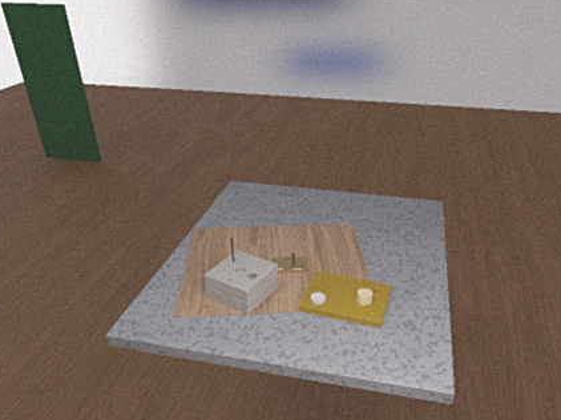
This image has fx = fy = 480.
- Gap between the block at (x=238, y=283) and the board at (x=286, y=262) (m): 0.033
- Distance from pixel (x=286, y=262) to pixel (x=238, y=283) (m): 0.177
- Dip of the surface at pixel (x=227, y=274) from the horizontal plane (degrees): 0
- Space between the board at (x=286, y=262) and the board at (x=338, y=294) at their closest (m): 0.023
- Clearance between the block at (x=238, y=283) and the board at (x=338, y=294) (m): 0.066
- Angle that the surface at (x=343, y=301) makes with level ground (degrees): 0
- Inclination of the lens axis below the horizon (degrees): 28
